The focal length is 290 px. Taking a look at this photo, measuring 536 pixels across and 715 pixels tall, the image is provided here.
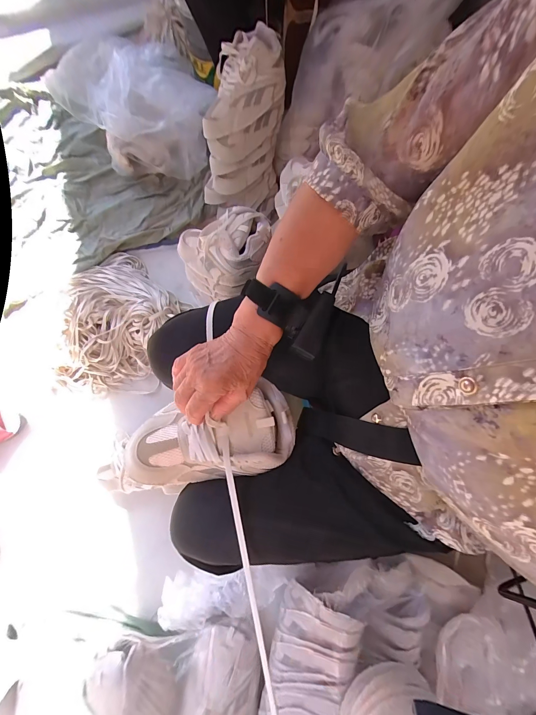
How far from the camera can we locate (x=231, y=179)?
0.741 meters

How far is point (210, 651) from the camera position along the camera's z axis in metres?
0.605

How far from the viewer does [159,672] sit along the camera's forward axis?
1.821ft

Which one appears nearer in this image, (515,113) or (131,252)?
(515,113)

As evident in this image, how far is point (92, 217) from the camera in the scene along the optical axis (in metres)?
0.908

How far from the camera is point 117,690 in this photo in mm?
527

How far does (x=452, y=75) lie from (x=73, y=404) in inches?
38.04

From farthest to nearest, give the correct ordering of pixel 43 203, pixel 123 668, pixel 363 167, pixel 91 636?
pixel 43 203 → pixel 91 636 → pixel 123 668 → pixel 363 167

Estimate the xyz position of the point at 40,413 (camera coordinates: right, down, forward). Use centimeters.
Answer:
(-63.7, 15.8, 82.6)

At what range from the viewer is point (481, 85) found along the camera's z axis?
0.165 meters

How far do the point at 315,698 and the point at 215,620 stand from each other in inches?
9.36

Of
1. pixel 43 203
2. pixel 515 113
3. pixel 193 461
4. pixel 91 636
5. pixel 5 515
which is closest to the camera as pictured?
pixel 515 113

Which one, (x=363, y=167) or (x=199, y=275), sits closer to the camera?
(x=363, y=167)

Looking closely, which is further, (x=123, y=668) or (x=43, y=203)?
(x=43, y=203)

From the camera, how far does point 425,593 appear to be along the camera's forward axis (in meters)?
0.540

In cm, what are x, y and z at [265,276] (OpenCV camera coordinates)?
(-0.2, -8.1, 29.2)

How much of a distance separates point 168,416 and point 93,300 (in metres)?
0.556

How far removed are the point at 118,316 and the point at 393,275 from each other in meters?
0.733

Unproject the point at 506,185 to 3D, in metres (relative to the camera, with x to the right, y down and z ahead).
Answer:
(0.129, -0.093, 0.160)

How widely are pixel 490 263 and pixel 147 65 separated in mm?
1163

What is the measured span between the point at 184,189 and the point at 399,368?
38.12 inches

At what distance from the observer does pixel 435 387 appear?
18.8 centimetres

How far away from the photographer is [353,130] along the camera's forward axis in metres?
0.233
